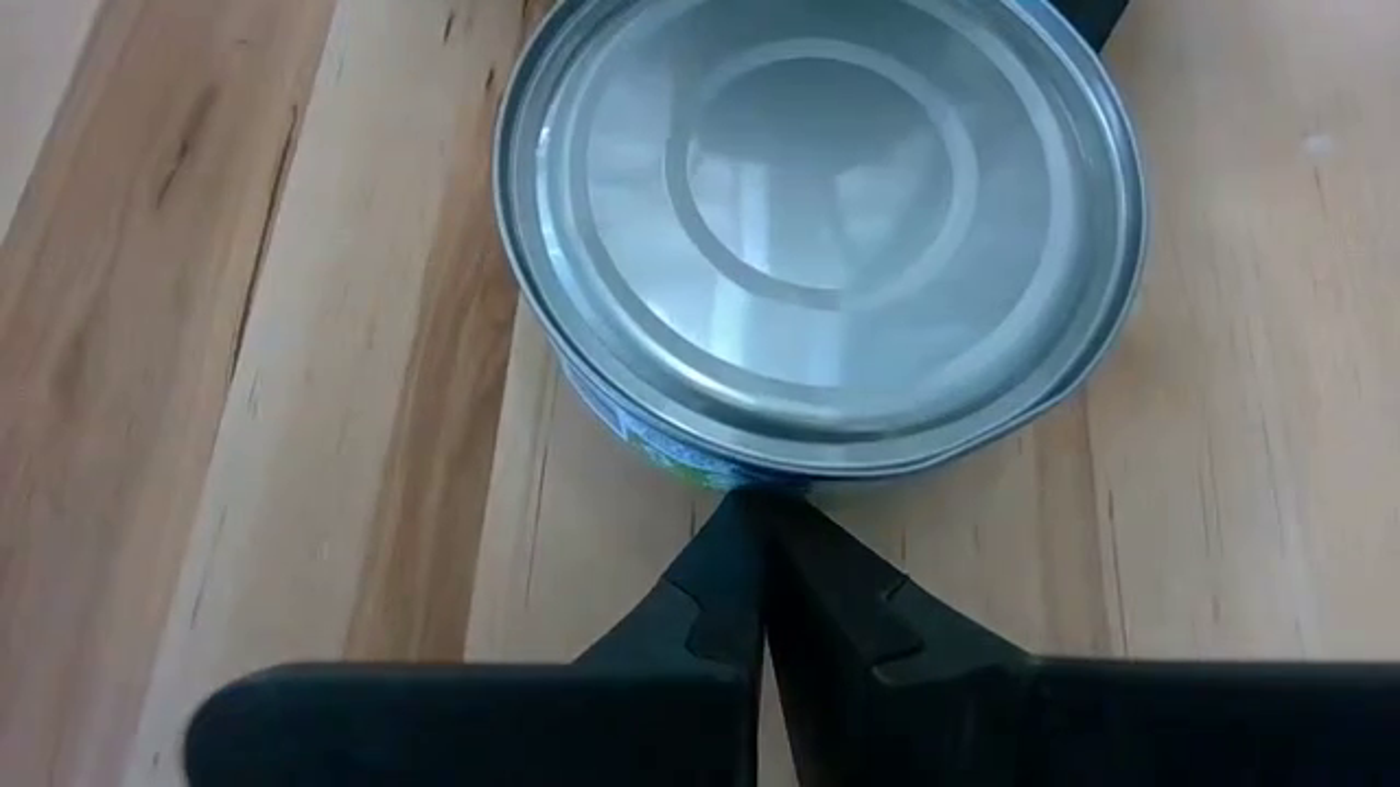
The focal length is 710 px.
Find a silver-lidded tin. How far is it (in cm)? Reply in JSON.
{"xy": [823, 204], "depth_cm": 9.2}
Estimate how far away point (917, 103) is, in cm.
9.4
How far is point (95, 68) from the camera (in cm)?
13.0
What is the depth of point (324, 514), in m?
0.11
